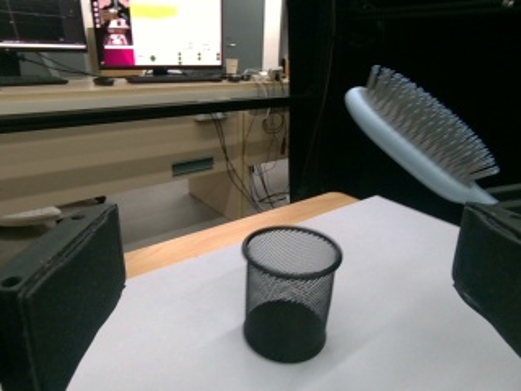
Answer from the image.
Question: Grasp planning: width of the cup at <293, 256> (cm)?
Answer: 7.4 cm

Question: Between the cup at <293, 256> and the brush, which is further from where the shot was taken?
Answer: the cup

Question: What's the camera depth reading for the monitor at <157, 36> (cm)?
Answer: 164.5 cm

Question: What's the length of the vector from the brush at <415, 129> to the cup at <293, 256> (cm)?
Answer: 17.0 cm

